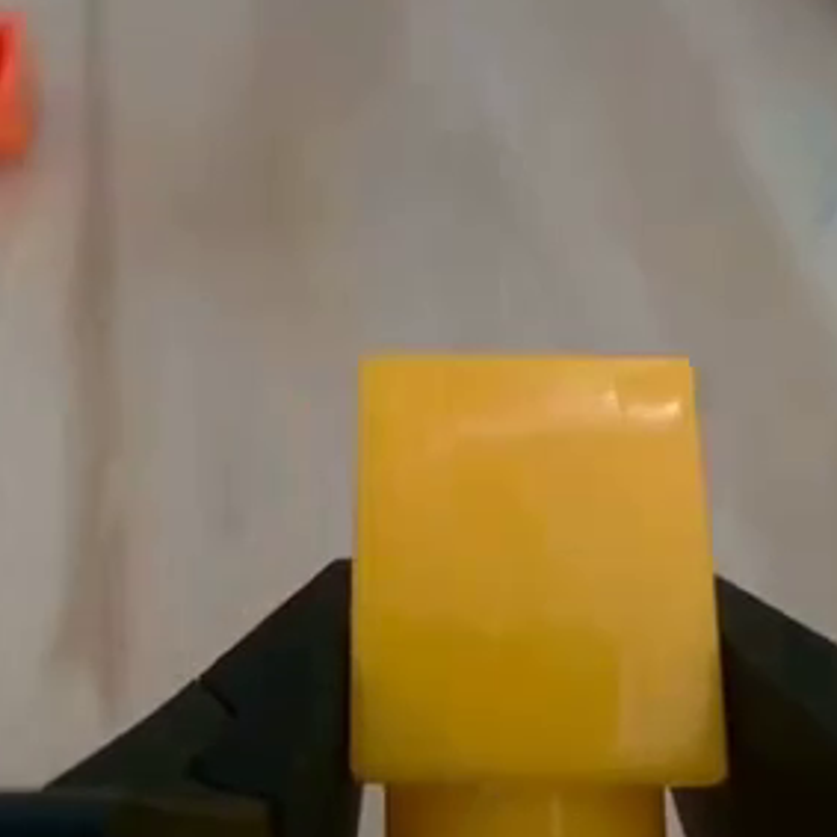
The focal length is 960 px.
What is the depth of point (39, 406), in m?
0.221
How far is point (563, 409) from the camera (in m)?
0.086
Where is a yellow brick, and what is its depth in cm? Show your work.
Position in the image: (533, 569)
Edges: (536, 359), (536, 779)
Apparent span = 779 − 359 = 420 px
Actual span ≈ 3.6 cm
Distance = focal length × actual span ÷ apparent span = 960 × 3.6 ÷ 420 = 8.2 cm
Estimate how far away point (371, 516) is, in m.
0.084
